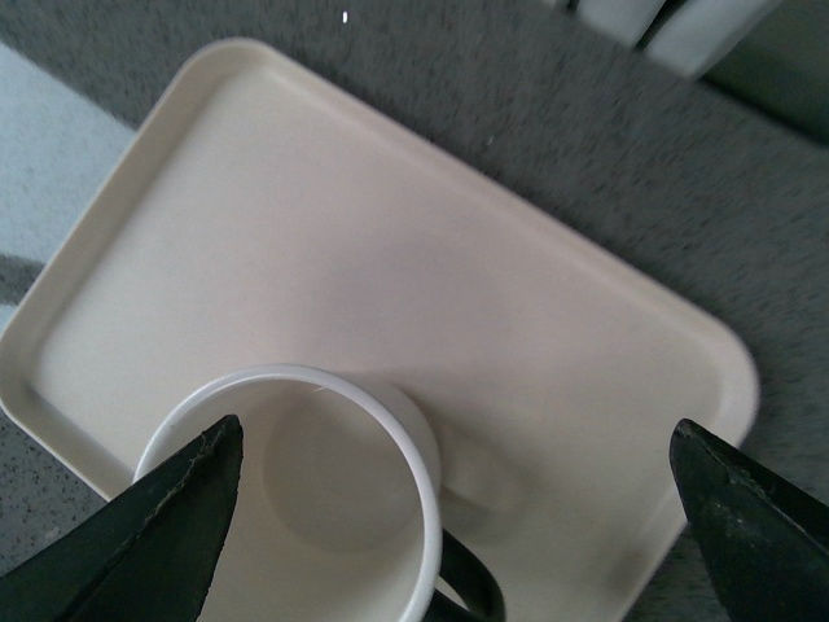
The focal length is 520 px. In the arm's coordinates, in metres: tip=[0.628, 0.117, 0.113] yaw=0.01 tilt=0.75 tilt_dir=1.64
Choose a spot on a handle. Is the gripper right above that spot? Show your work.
Handle: pixel (464, 573)
Where the gripper would land: (444, 434)
Gap right in the picture ≈ 0.006 m
Gap up in the picture ≈ -0.044 m
Picture right, in the arm's axes = (cos(yaw), sin(yaw)) = (cos(0.01), sin(0.01)) = (1.000, 0.010)
Picture up, in the arm's axes = (-sin(yaw), cos(yaw)) = (-0.010, 1.000)
Move = gap right * picture right + gap up * picture up = 0.006 * (1.000, 0.010) + (-0.044) * (-0.010, 1.000) = (0.006, -0.044) m
Goal = tip + move = (0.628, 0.117) + (0.006, -0.044) = (0.634, 0.073) m
Length of the move = sqrt(0.006^2 + (-0.044)^2) = 0.044 m
Lined up (within 0.02 m)? 0.044 >= 0.02, so no
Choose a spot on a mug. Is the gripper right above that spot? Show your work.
Mug: pixel (338, 537)
Where the gripper would land: (444, 434)
Gap right in the picture ≈ -0.046 m
Gap up in the picture ≈ -0.047 m
Picture right, in the arm's axes = (cos(yaw), sin(yaw)) = (cos(0.01), sin(0.01)) = (1.000, 0.010)
Picture up, in the arm's axes = (-sin(yaw), cos(yaw)) = (-0.010, 1.000)
Move = gap right * picture right + gap up * picture up = -0.046 * (1.000, 0.010) + (-0.047) * (-0.010, 1.000) = (-0.046, -0.047) m
Goal = tip + move = (0.628, 0.117) + (-0.046, -0.047) = (0.582, 0.070) m
Length of the move = sqrt((-0.046)^2 + (-0.047)^2) = 0.066 m
Lined up (within 0.02 m)? 0.066 >= 0.02, so no
